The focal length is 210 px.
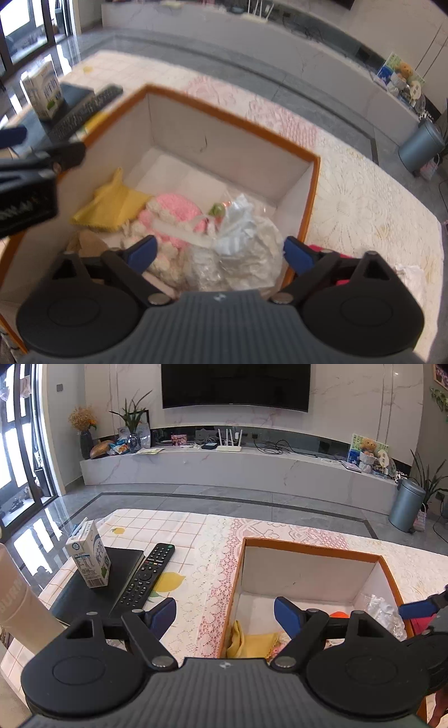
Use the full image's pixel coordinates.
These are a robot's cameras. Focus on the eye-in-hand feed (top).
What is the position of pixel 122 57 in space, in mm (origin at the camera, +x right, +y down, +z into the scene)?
(-280, -366, 454)

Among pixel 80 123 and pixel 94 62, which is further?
pixel 94 62

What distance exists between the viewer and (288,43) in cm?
114.9

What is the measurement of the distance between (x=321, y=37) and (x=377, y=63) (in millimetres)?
503

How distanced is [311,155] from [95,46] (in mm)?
2039

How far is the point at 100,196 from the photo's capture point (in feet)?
0.700

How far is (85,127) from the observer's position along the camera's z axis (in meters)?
0.314

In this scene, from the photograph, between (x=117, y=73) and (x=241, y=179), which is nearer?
(x=241, y=179)

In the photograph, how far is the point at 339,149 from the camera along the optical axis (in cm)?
39.7

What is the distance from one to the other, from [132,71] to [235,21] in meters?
1.234

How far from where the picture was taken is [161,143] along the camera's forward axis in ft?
0.977

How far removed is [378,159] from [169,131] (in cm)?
135.4

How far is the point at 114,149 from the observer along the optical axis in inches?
8.86

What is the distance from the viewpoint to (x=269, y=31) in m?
1.142

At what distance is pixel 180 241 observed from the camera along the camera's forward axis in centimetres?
22.6

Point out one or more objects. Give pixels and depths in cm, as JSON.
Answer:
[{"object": "yellow cloth", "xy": [112, 207], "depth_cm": 22.7}, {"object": "orange-rimmed white box", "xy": [219, 144], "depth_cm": 25.1}]

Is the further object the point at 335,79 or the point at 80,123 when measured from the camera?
the point at 335,79

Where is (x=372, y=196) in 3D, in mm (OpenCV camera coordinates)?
(310, 17, 350)
